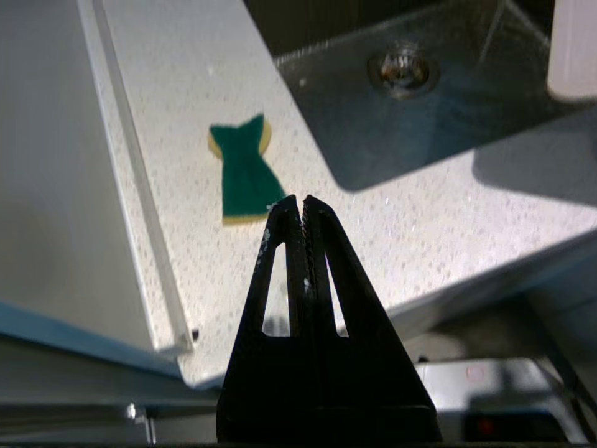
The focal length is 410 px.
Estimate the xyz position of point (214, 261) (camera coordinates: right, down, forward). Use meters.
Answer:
(-0.069, 0.031, 0.327)

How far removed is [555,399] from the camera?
0.903 meters

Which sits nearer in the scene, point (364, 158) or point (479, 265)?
point (479, 265)

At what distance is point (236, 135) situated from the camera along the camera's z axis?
0.375 meters

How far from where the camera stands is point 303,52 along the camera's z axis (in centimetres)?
71.3

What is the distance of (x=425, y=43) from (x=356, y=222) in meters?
0.531

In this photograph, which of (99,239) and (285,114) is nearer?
(99,239)

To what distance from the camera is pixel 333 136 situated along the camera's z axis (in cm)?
65.0

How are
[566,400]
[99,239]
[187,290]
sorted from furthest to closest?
[566,400] > [187,290] > [99,239]

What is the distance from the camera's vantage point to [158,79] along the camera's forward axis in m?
0.416

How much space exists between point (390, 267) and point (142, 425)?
0.241m

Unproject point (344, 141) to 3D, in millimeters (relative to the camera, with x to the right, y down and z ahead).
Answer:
(71, -130, 647)

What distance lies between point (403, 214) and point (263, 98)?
180mm

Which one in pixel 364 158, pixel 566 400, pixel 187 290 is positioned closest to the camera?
pixel 187 290

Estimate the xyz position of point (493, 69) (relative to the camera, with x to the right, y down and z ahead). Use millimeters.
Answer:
(323, -257, 701)

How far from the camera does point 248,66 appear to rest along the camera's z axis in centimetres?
42.4

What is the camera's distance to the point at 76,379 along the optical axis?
198mm

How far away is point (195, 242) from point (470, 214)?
227mm

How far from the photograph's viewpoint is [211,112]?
39.5 cm

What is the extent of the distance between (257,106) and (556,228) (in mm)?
280

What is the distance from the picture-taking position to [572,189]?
0.353m

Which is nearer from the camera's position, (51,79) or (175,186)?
(51,79)

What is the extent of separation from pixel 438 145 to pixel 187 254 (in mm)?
459
